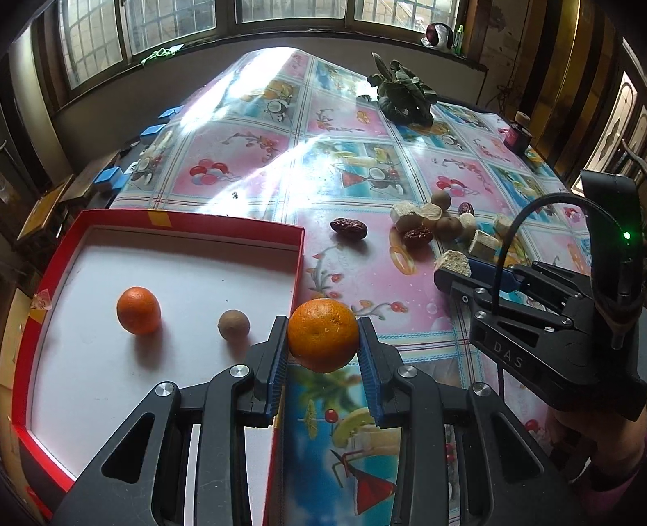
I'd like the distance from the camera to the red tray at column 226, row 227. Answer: Roughly 19 cm.
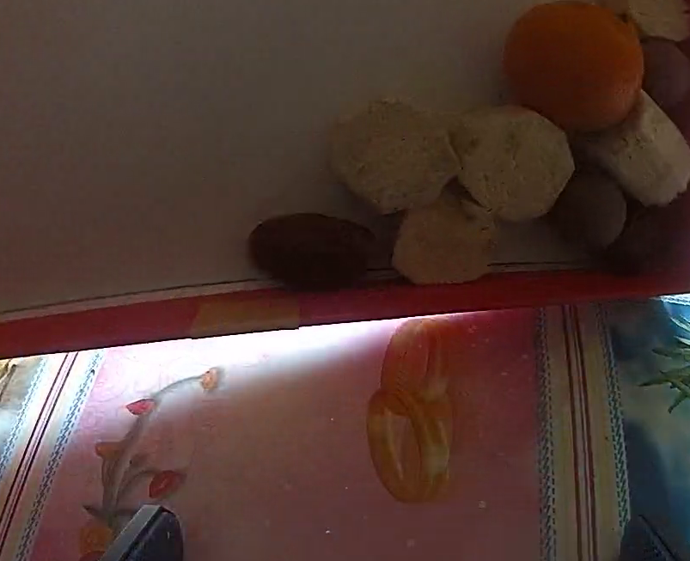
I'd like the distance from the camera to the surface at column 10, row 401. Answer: Roughly 14 cm.
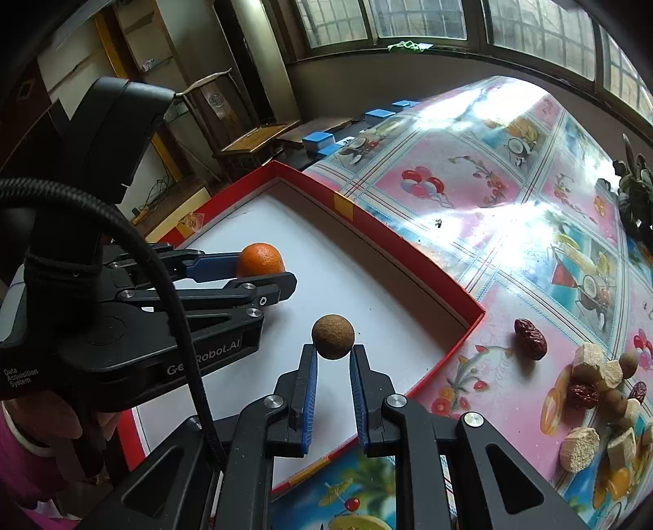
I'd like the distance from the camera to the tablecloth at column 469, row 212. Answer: Roughly 21 cm.
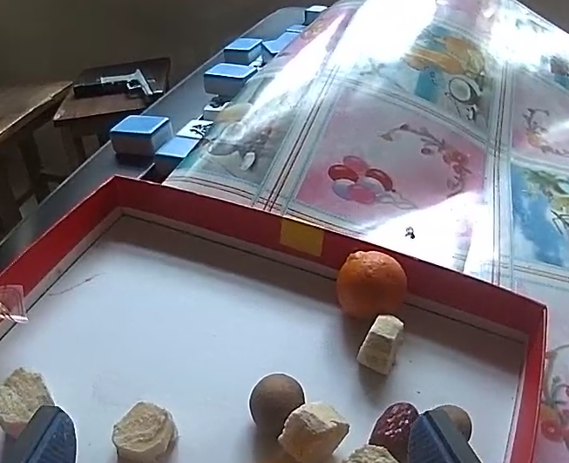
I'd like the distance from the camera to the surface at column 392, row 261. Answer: Roughly 26 cm.
